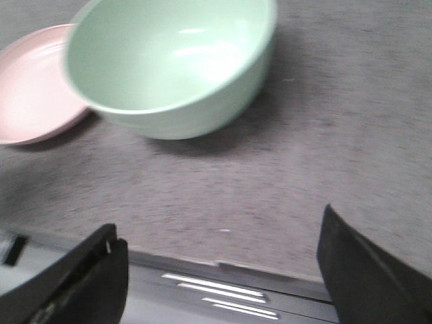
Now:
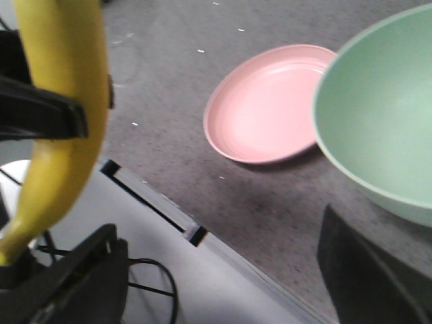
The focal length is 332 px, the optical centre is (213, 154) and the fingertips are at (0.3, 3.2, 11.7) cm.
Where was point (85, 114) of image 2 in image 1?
out of view
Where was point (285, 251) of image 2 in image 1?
[83, 209]
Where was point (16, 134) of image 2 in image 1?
out of view
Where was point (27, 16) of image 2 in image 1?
out of view
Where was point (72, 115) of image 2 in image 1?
out of view
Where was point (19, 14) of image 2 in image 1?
out of view
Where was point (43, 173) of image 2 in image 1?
out of view
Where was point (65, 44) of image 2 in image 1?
out of view
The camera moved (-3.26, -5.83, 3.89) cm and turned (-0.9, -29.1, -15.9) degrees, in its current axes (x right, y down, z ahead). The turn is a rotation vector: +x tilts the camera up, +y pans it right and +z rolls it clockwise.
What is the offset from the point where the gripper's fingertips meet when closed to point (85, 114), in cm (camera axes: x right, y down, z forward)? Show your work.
Same point in image 1: out of view, so can't triangulate
Estimated depth ≈ 18.9 cm
Right of the camera = (x - centre x) × depth / focal length = (85 - 213) × 18.9 / 332 = -7.3 cm
Down from the camera = (y - centre y) × depth / focal length = (114 - 154) × 18.9 / 332 = -2.3 cm
Offset = (right, down, depth) - fingertips = (-7.3, -2.3, 18.9) - (0.3, 3.2, 11.7) = (-7.6, -5.5, 7.2) cm
If I closed now, would that point be between the fingertips? no
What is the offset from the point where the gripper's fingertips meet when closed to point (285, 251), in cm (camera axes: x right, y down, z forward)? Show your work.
Same point in image 1: (83, 209)
Lens distortion: small
With the camera's turn undone = (83, 209) rotated by (0.9, 29.1, 15.9) degrees = (247, 188)
Shift in y = 188 - 251 = -63 px
Pixels from centre = 188 - 154 = 34 px
Depth = (focal length × move down - pixels from centre × move ahead) / shift = (332 × (-5.83) - 34 × 3.89) / (-63) = (-1935.56 - 132.26) / (-63) = -2067.82 / (-63) = 32.8 cm
Right of the camera = (x - centre x) × depth / focal length = (285 - 213) × 32.8 / 332 = 7.1 cm
Down from the camera = (y - centre y) × depth / focal length = (251 - 154) × 32.8 / 332 = 9.6 cm
Offset = (right, down, depth) - fingertips = (7.1, 9.6, 32.8) - (0.3, 3.2, 11.7) = (6.8, 6.4, 21.1) cm
If I closed now, would that point be between the fingertips? no
